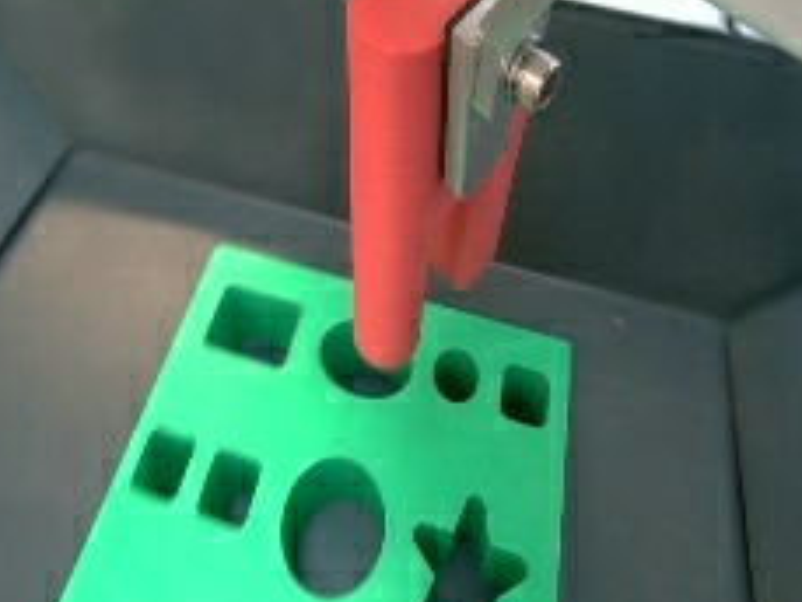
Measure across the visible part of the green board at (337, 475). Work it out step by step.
True span ≈ 22.9 cm
Opposite edges: (125, 464), (562, 488)
Span in pixels = √((562 − 125)² + (488 − 464)²) = 438 px
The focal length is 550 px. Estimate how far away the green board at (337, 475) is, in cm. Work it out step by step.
Distance = focal length × true span ÷ span in pixels = 550 × 22.9 ÷ 438 = 28.8 cm
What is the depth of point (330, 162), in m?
0.408
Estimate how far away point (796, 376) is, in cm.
32.6
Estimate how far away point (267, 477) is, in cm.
28.4
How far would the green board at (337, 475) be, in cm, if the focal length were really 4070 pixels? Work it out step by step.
Distance = focal length × true span ÷ span in pixels = 4070 × 22.9 ÷ 438 = 212.8 cm
